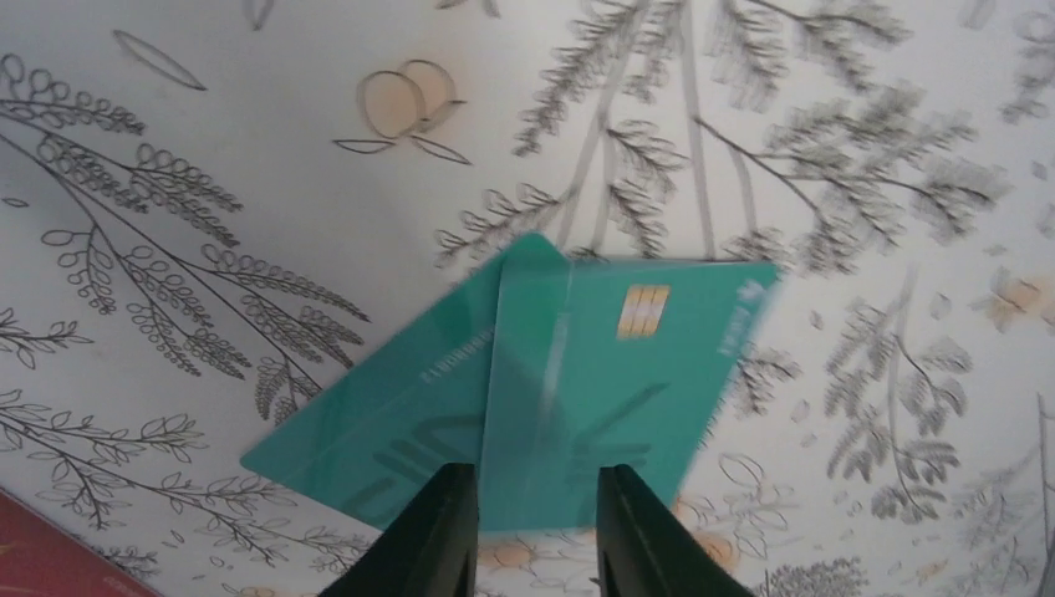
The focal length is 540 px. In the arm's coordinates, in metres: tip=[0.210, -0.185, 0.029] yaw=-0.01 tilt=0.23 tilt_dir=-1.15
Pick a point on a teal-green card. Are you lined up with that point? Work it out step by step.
Teal-green card: at (621, 335)
Where the gripper would land: (528, 392)
Gap right in the image ≈ 0.019 m
Gap up in the image ≈ 0.014 m
Image right, in the arm's axes = (cos(yaw), sin(yaw)) = (cos(-0.01), sin(-0.01)) = (1.000, -0.010)
Image up, in the arm's axes = (-sin(yaw), cos(yaw)) = (0.010, 1.000)
Move = gap right × image right + gap up × image up = 0.019 × (1.000, -0.010) + 0.014 × (0.010, 1.000) = (0.019, 0.014) m
Target = tip + move = (0.210, -0.185) + (0.019, 0.014) = (0.229, -0.171) m
Distance to move = √(0.019² + 0.014²) = 0.024 m
Lined up (within 0.02 m)? 0.024 ≥ 0.02, so no
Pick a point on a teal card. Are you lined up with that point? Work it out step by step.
Teal card: at (393, 423)
Where the gripper would land: (528, 392)
Gap right in the image ≈ -0.030 m
Gap up in the image ≈ -0.006 m
Image right, in the arm's axes = (cos(yaw), sin(yaw)) = (cos(-0.01), sin(-0.01)) = (1.000, -0.010)
Image up, in the arm's axes = (-sin(yaw), cos(yaw)) = (0.010, 1.000)
Move = gap right × image right + gap up × image up = -0.030 × (1.000, -0.010) + (-0.006) × (0.010, 1.000) = (-0.030, -0.006) m
Target = tip + move = (0.210, -0.185) + (-0.030, -0.006) = (0.180, -0.191) m
Distance to move = √((-0.030)² + (-0.006)²) = 0.031 m
Lined up (within 0.02 m)? 0.031 ≥ 0.02, so no
